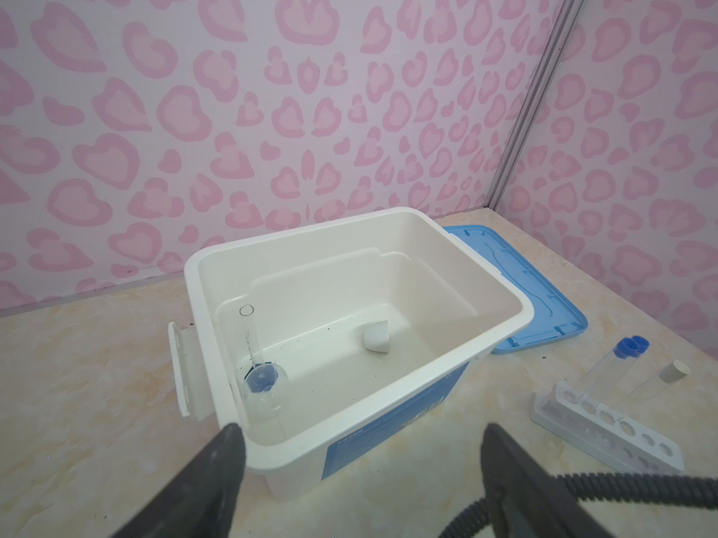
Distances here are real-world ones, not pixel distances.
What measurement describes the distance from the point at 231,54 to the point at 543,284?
0.69 m

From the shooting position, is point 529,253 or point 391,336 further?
point 529,253

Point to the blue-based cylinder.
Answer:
(252, 344)

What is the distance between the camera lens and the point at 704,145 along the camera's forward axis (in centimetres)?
55.6

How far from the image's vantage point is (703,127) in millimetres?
552

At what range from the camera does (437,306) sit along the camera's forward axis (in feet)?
1.47

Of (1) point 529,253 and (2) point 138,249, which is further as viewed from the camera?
(1) point 529,253

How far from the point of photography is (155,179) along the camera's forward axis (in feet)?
1.54

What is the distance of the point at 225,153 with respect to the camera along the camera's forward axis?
0.50 metres

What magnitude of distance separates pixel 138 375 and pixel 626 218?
38.09 inches

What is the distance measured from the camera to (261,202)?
58.0 centimetres

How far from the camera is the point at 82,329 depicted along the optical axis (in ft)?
1.43

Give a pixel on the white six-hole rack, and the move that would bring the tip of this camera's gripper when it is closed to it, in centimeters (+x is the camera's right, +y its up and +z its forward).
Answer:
(606, 433), offset (30.8, -14.0, 27.9)

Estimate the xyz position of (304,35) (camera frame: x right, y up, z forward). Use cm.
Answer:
(-8.6, 34.0, 46.7)

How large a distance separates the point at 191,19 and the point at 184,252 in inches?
13.35

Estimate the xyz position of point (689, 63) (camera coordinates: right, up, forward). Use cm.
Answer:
(60.5, 35.2, 55.0)

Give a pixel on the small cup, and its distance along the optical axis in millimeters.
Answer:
(377,338), 479 millimeters

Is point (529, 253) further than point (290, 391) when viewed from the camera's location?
Yes

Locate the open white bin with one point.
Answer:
(313, 223)

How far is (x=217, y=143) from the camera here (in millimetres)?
488

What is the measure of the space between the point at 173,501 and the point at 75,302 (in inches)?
22.55
